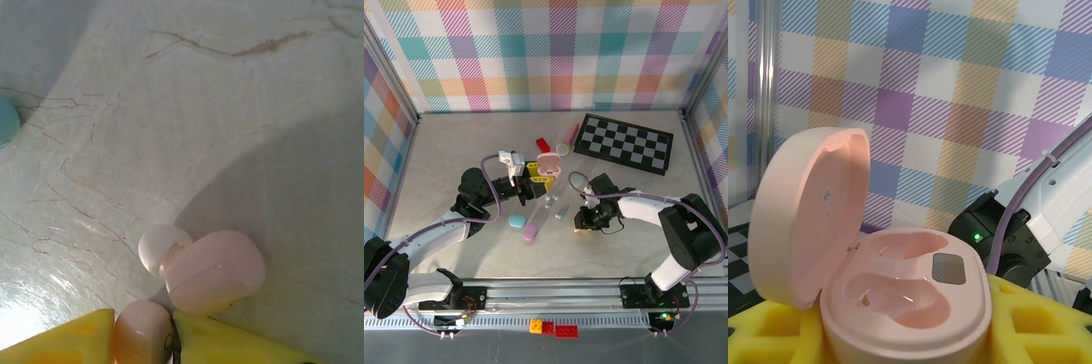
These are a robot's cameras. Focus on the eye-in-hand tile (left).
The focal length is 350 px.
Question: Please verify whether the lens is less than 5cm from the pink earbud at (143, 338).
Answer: No

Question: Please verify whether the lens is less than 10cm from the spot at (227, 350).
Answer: Yes

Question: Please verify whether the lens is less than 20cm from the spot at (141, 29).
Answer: Yes

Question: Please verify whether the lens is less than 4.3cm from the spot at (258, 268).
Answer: No

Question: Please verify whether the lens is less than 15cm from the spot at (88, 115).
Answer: Yes

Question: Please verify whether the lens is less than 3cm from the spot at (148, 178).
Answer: No

